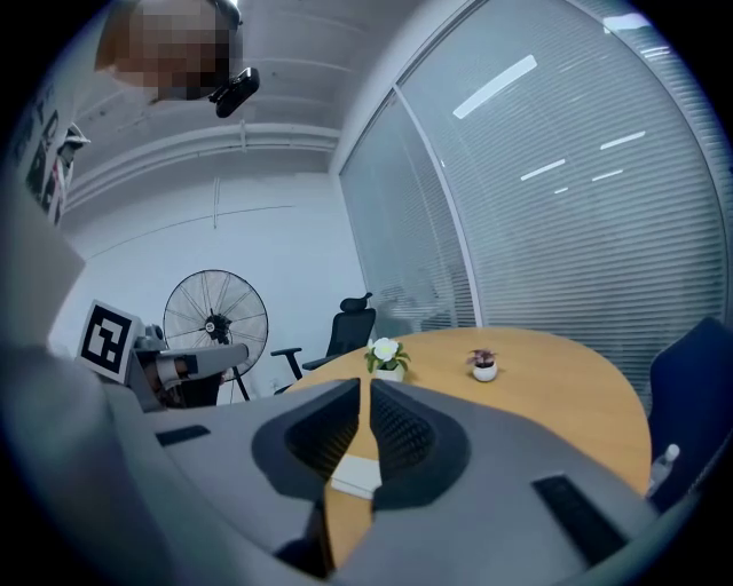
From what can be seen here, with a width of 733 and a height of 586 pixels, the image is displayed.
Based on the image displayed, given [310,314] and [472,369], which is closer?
[472,369]

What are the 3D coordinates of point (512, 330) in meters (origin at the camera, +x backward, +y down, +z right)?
(-0.602, 0.158, 0.604)

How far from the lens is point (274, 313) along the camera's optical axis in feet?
4.89

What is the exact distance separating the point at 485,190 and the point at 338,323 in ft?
4.67

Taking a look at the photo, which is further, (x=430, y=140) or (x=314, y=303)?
(x=314, y=303)

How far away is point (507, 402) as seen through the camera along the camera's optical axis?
0.27 m

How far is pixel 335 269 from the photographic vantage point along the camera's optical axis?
5.774 ft

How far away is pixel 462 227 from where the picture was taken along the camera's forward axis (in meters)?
0.76

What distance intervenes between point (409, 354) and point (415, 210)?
2.804ft

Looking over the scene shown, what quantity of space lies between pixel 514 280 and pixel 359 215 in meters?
1.40

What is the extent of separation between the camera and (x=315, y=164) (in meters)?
1.85

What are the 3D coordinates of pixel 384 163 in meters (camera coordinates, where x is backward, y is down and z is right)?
(-1.116, -0.983, 0.104)

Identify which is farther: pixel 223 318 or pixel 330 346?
pixel 330 346

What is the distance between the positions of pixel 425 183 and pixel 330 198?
4.405 feet

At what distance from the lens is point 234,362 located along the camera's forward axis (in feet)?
0.52

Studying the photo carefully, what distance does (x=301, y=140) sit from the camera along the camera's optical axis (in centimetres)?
141.3

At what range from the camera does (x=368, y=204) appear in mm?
1409
